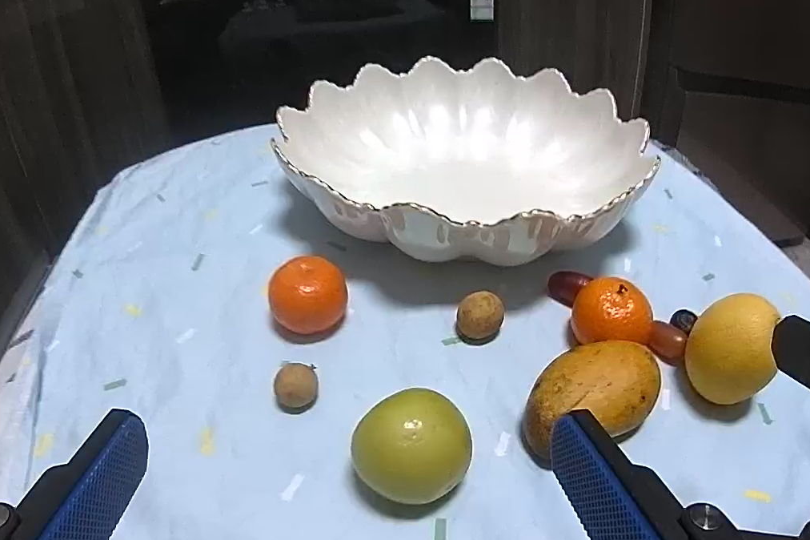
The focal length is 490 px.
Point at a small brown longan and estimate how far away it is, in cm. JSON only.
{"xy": [294, 386], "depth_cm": 23.0}
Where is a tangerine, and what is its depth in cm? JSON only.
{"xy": [306, 294], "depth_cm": 26.1}
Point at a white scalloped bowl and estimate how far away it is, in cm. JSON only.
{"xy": [463, 166], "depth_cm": 41.4}
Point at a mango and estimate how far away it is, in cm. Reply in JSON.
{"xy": [593, 390], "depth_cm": 19.2}
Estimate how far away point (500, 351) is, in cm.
25.6
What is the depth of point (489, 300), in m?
0.256
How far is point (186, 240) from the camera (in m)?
0.359
